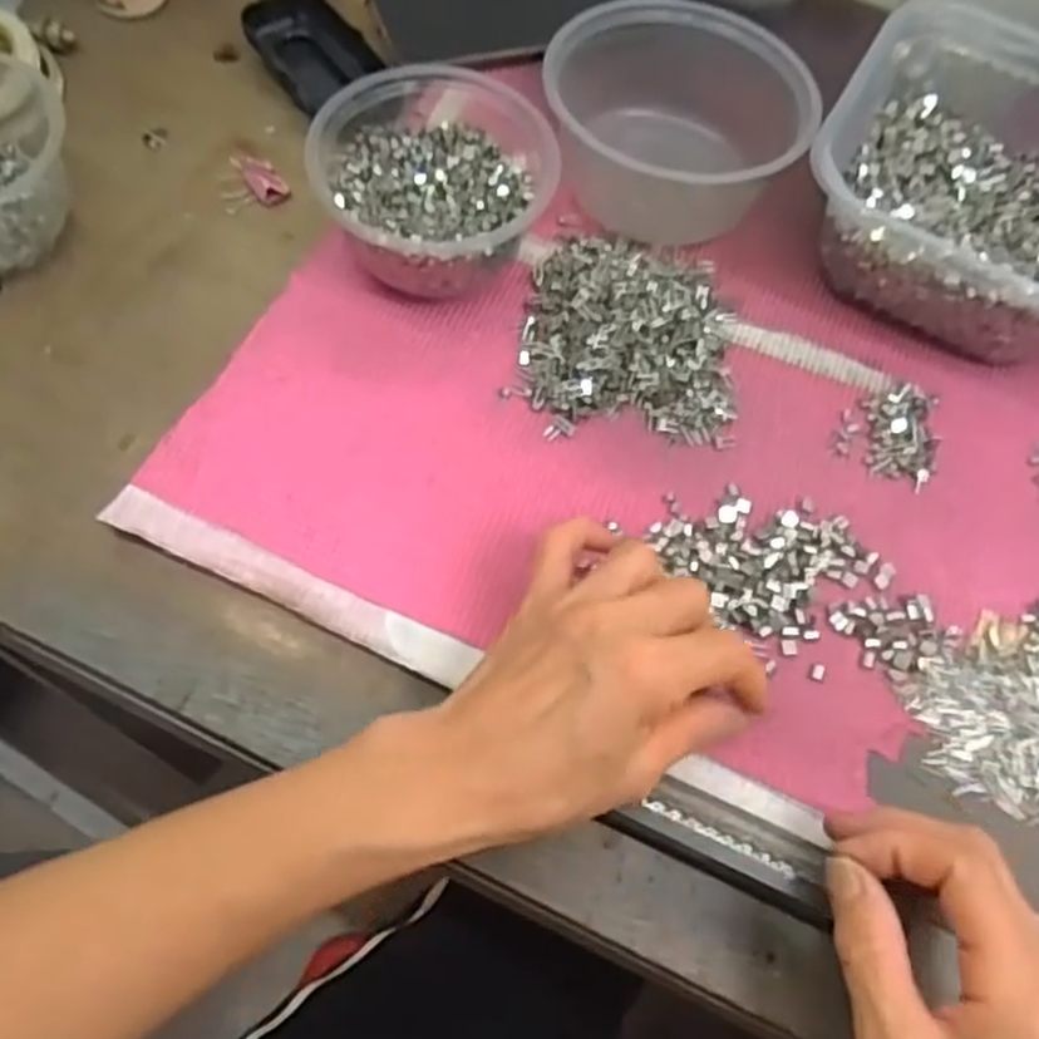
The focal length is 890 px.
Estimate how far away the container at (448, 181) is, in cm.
44.8
